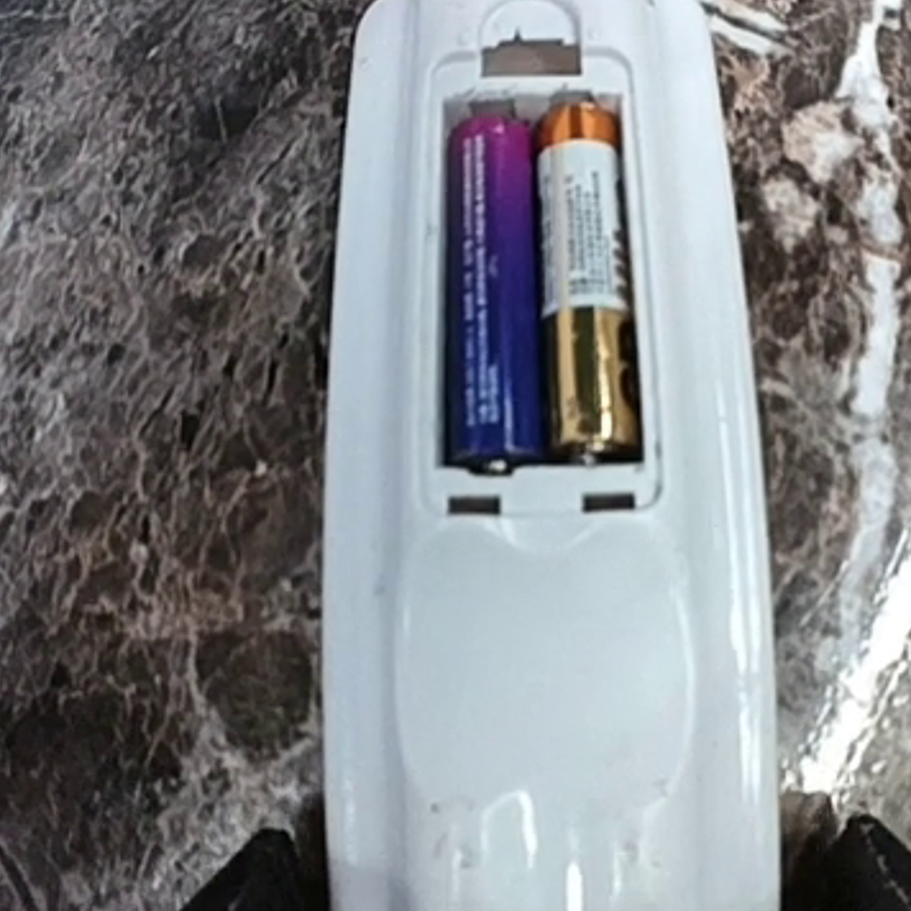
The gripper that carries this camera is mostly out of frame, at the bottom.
You point straight at the gold battery at (597, 428) after moving 0.1 inches to the right and 1.9 inches up.
To be level with the blue-purple battery at (495, 303), the gripper must still advance 1.1 inches.
To line the gripper up with the blue-purple battery at (495, 303), it needs to move 0.3 inches to the left.
According to the wrist camera, the blue-purple battery at (495, 303) sits relative to the claw's center line at 2.3 inches up.
